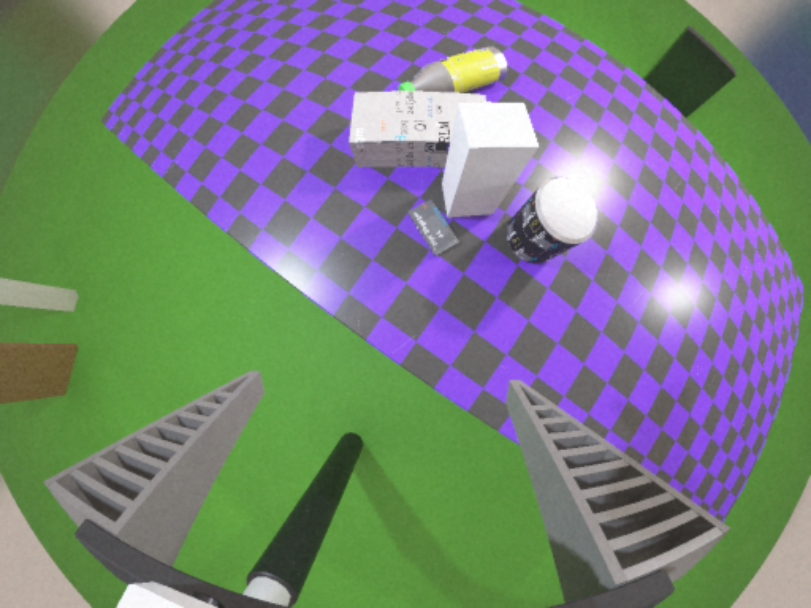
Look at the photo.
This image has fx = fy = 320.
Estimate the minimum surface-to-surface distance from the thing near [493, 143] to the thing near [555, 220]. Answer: 0.02 m
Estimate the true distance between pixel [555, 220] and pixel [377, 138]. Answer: 0.22 m
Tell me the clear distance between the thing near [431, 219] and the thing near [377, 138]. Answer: 0.05 m
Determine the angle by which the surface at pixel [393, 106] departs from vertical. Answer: 90°
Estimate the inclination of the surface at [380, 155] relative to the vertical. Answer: 0°
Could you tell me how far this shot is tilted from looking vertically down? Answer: 5°
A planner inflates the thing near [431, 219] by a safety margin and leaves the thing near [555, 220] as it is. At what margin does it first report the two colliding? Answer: 0.06 m
